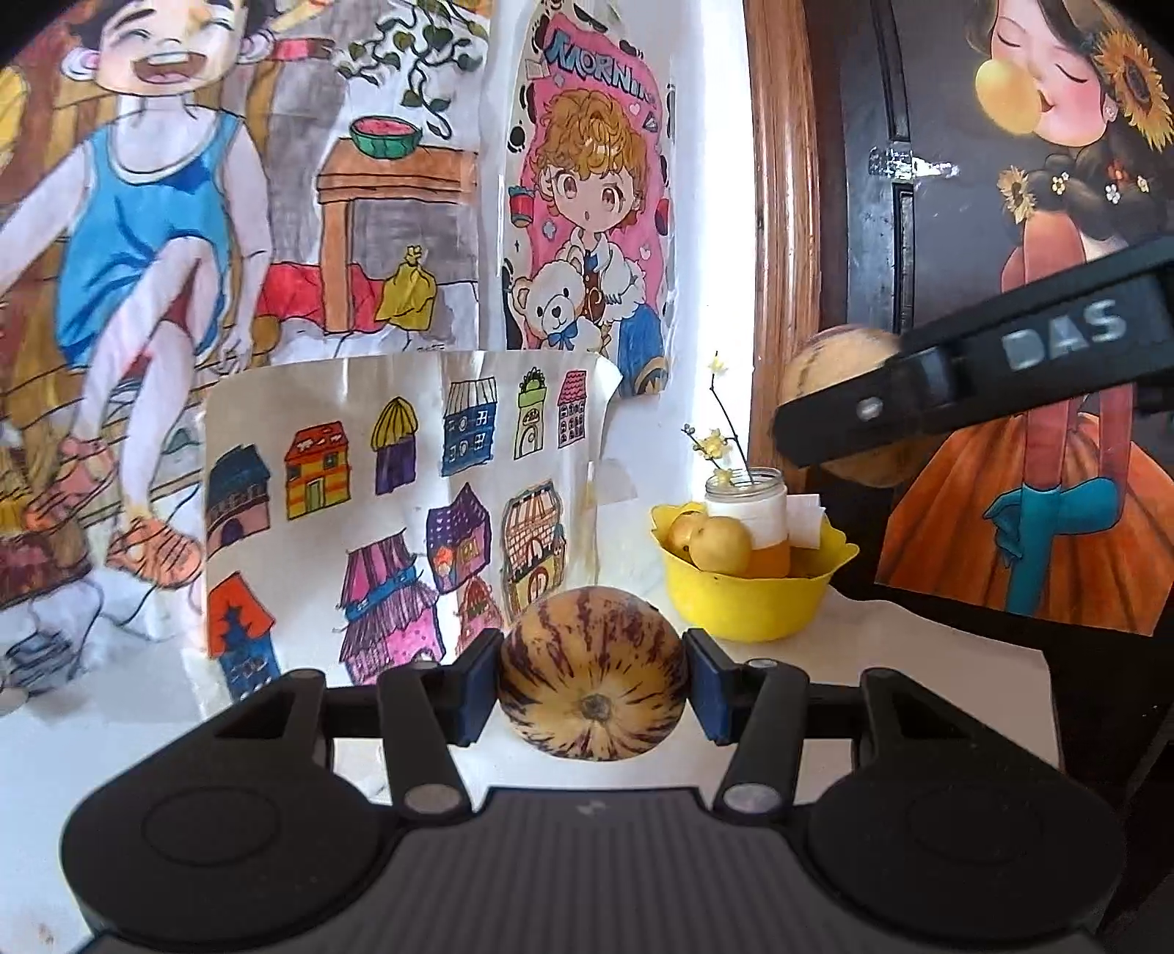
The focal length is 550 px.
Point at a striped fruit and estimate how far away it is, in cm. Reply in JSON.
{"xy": [593, 674], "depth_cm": 12.4}
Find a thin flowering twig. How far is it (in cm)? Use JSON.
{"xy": [723, 441], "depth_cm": 58.0}
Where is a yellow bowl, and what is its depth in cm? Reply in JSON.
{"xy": [742, 606], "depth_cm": 48.6}
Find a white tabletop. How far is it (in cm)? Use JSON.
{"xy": [918, 661], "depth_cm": 47.7}
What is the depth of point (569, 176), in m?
0.38
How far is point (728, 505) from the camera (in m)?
0.50
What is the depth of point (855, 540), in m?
0.81
